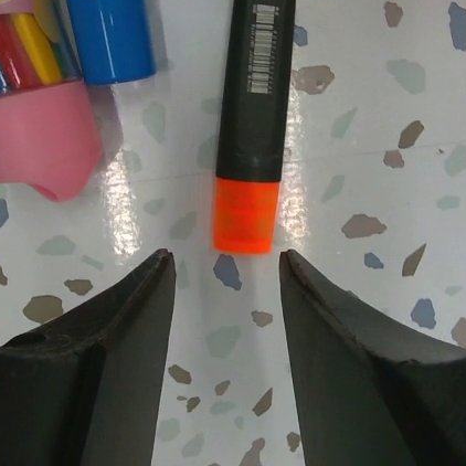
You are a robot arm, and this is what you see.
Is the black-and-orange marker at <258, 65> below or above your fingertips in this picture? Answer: In the picture, the black-and-orange marker at <258, 65> is above the fingertips.
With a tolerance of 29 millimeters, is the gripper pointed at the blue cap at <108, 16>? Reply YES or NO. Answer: NO.
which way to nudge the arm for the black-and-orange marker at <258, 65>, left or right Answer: Relative to the end effector, the black-and-orange marker at <258, 65> falls on the right.
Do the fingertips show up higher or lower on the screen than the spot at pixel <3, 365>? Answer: The fingertips are higher in the picture.
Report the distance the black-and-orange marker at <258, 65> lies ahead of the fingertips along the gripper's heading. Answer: The axial distance from the jaws to the black-and-orange marker at <258, 65> is 67 millimeters.
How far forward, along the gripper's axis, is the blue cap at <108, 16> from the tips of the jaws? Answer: To be level with the blue cap at <108, 16>, the gripper must still advance 63 millimeters.
